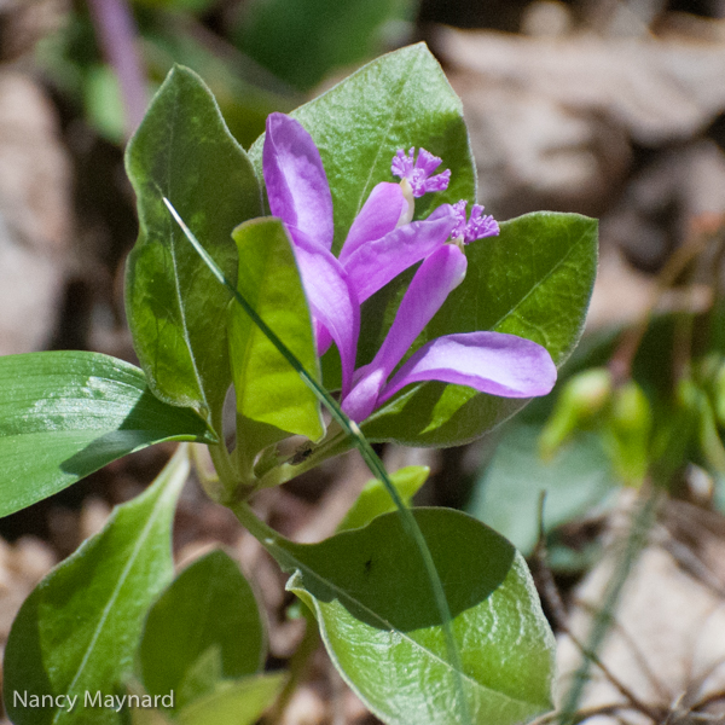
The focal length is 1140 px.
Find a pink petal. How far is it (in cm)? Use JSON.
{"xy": [480, 365], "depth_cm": 7.8}
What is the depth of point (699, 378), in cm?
14.5
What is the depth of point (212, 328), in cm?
8.5
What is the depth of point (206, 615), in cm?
10.2
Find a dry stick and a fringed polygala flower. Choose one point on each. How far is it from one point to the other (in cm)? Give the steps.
Dry stick: at (563, 625), depth: about 10.3 cm
Fringed polygala flower: at (382, 264), depth: about 8.2 cm
Gap across the image: about 3.5 cm
Depth gap = 10.3 - 8.2 = 2.1 cm
Distance = sqrt(gap across the image^2 + depth gap^2) = sqrt(3.5^2 + 2.1^2) = 4.1 cm
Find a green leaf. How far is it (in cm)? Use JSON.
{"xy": [167, 257], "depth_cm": 8.2}
